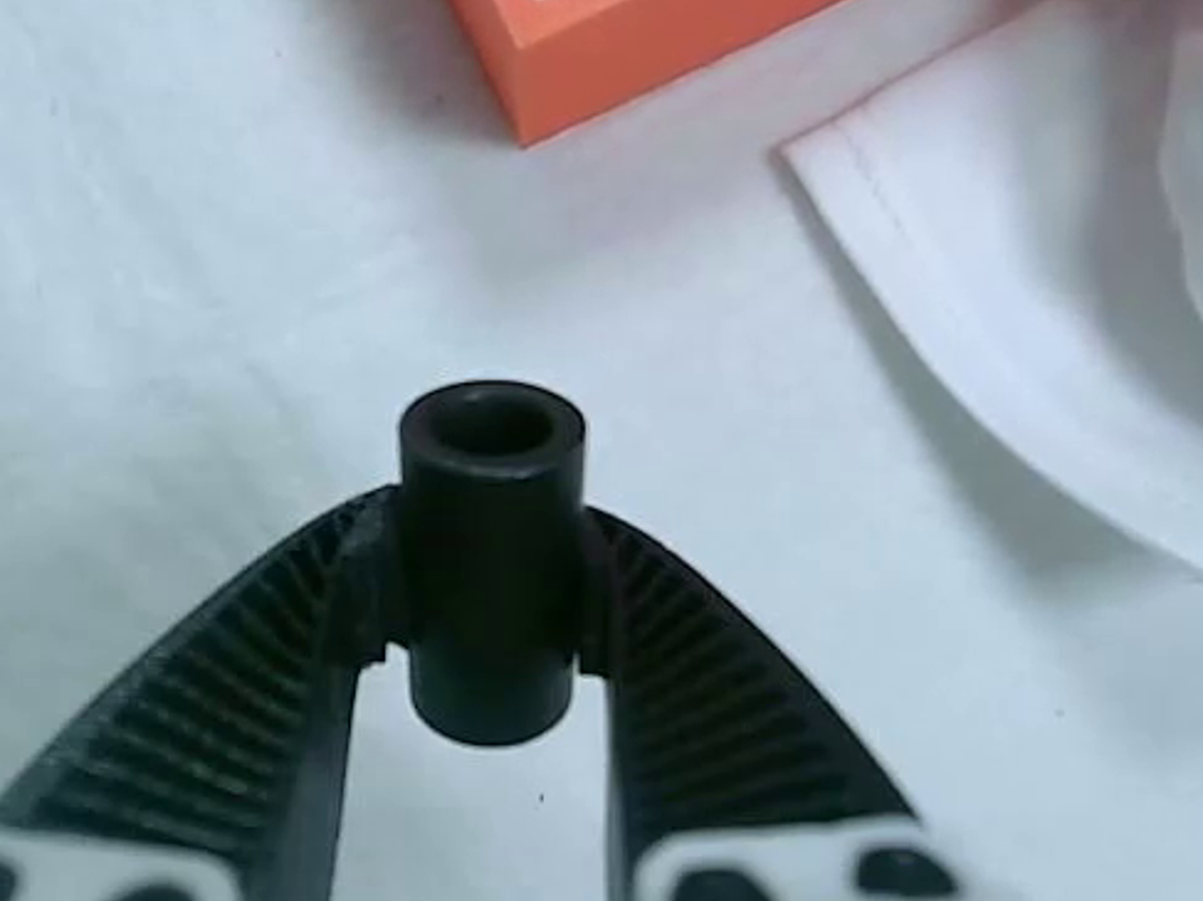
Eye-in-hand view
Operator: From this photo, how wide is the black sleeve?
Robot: 0.02 meters.
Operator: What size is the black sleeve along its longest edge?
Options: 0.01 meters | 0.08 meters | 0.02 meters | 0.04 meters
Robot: 0.04 meters
